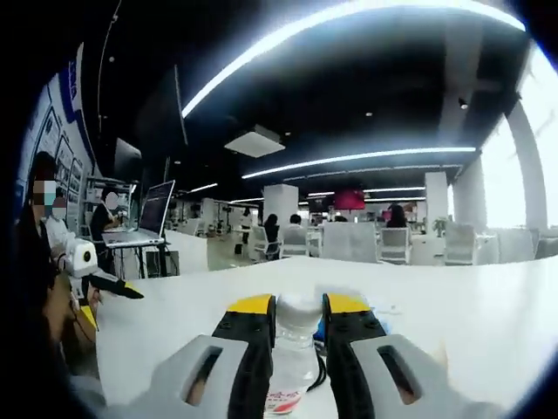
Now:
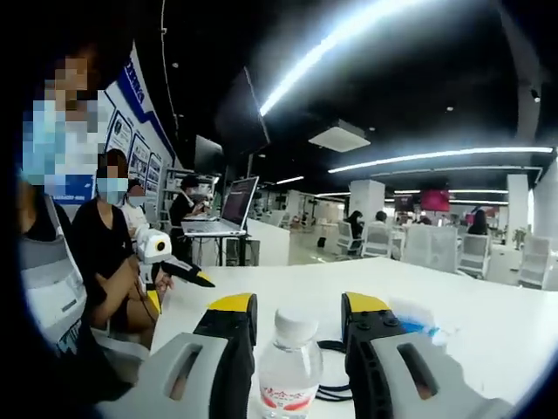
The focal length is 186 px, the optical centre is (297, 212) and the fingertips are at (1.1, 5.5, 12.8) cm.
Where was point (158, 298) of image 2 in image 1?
[92, 313]
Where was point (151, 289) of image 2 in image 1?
[84, 304]
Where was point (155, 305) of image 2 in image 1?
[91, 321]
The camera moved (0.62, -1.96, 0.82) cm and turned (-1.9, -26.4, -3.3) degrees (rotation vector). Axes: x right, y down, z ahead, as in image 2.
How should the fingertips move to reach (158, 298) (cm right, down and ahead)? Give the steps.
In image 1: (92, 313)
Lens distortion: too large to triangulate
Depth ≈ 20.3 cm
Right of the camera ≈ -21.7 cm
Down from the camera ≈ 13.3 cm
Offset = (right, down, depth) - fingertips = (-21.7, 13.3, 20.3) - (1.1, 5.5, 12.8) = (-22.8, 7.8, 7.5) cm
Between the fingers? no
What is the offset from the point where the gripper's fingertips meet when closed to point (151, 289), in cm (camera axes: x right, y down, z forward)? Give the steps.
In image 1: (84, 304)
Lens distortion: too large to triangulate
Depth ≈ 20.9 cm
Right of the camera ≈ -23.7 cm
Down from the camera ≈ 12.5 cm
Offset = (right, down, depth) - fingertips = (-23.7, 12.5, 20.9) - (1.1, 5.5, 12.8) = (-24.8, 7.0, 8.1) cm
Between the fingers? no
